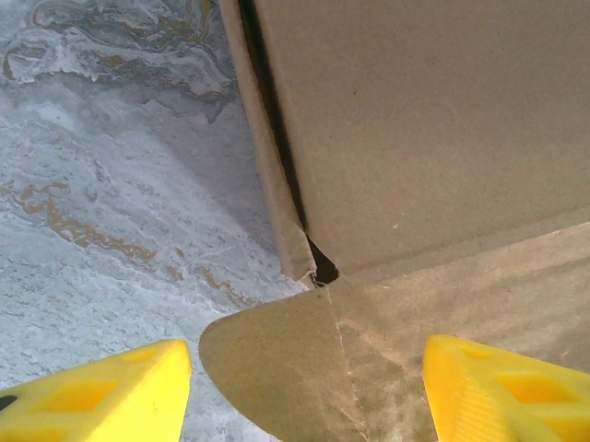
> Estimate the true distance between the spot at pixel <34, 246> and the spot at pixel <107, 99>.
7.3 cm.
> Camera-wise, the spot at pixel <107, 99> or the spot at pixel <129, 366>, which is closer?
The spot at pixel <129, 366>.
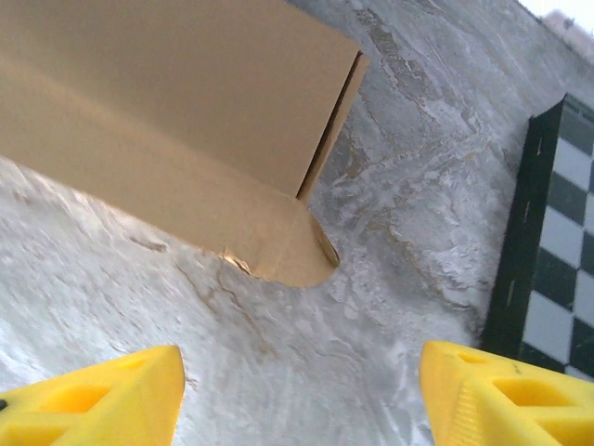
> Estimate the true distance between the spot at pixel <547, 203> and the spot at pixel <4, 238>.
39.8 cm.
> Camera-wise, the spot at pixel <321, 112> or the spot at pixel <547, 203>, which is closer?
The spot at pixel <321, 112>.
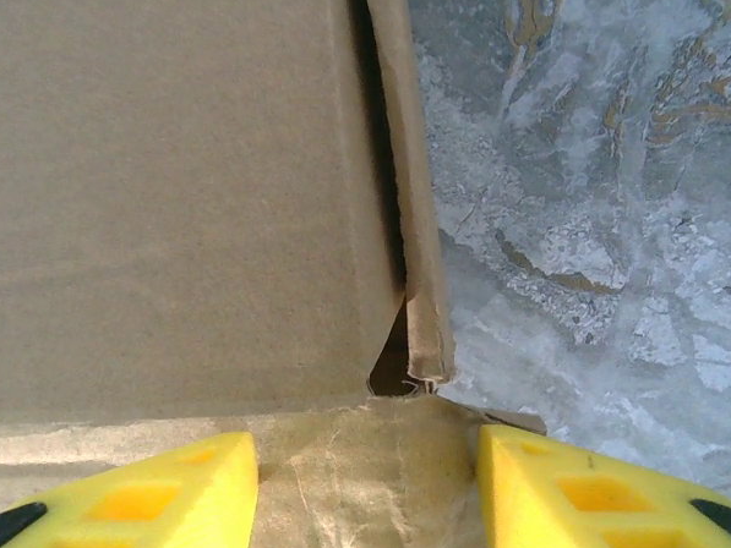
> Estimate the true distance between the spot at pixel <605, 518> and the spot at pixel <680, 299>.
10.2 cm.
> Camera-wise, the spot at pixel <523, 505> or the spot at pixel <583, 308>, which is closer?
The spot at pixel <523, 505>.
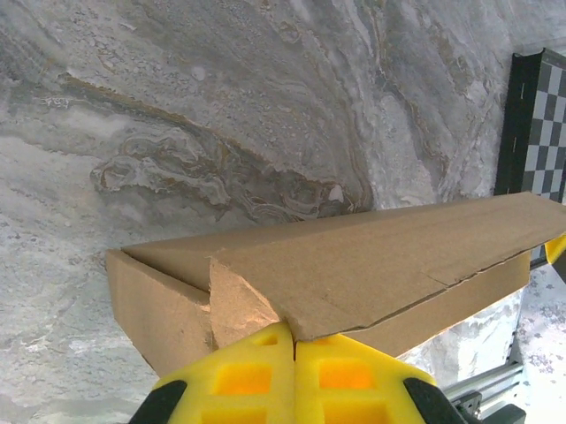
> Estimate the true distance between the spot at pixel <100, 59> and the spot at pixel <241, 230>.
16.4 cm.
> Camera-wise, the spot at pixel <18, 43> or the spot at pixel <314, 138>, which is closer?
The spot at pixel <18, 43>.
